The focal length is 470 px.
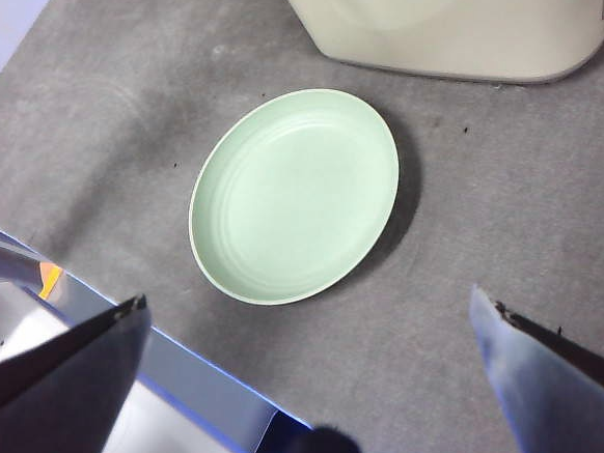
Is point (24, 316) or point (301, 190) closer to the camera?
point (301, 190)

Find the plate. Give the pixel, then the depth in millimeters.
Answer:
[297,193], 410 millimeters

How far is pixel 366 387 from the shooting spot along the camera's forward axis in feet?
1.080

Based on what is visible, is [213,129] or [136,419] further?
[213,129]

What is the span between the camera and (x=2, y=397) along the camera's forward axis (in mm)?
79

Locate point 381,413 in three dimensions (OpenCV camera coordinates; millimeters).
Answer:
(54, 126, 319)

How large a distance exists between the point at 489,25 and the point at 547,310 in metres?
0.188

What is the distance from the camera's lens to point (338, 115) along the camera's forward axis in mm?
410

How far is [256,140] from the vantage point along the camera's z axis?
0.443 m

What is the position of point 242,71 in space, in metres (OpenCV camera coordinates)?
(-0.065, -0.171, 0.514)

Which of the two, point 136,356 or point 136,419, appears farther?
point 136,419

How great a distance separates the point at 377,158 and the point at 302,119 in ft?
0.294

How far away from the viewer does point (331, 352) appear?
0.350m

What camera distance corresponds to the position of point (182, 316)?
0.425m

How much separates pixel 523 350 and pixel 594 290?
22.3 cm

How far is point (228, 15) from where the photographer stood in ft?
1.845

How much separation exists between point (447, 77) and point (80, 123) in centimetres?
46.8

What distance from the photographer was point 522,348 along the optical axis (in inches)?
4.22
